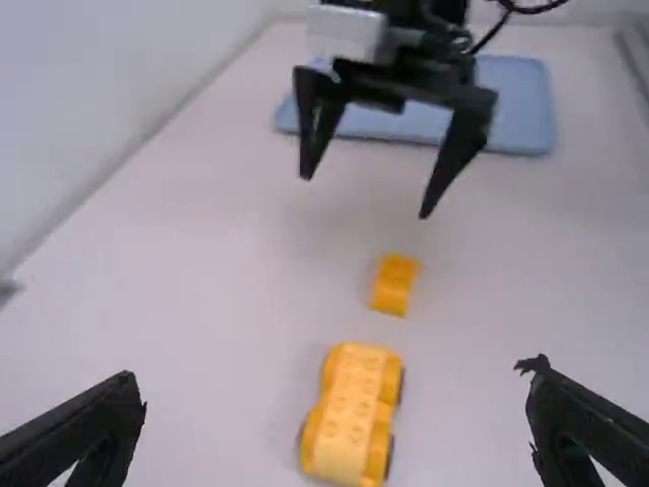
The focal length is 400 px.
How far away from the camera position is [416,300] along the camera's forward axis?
1.168 ft

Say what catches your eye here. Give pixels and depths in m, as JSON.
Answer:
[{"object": "blue tray", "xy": [522, 102], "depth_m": 0.558}]

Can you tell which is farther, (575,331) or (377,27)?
(575,331)

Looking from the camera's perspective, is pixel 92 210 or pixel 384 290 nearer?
pixel 384 290

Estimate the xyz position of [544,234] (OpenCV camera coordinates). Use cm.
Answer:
(21.3, -1.3, 39.7)

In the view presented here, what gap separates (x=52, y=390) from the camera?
324 mm

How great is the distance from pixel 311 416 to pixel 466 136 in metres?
0.20

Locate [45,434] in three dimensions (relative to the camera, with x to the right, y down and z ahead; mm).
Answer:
(-48, 31, 65)

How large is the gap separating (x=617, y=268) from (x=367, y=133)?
1.080 ft

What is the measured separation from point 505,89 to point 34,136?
62.0cm

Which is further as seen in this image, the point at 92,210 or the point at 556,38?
the point at 556,38

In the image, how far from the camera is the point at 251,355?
33.1 cm

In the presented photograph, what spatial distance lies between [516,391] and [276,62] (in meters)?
0.69

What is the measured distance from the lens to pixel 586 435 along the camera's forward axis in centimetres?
7.3

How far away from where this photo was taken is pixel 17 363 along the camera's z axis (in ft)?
1.13

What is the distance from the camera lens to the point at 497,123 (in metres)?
0.53

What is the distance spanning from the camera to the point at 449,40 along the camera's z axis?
251 mm

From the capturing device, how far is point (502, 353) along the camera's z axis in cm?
31.6
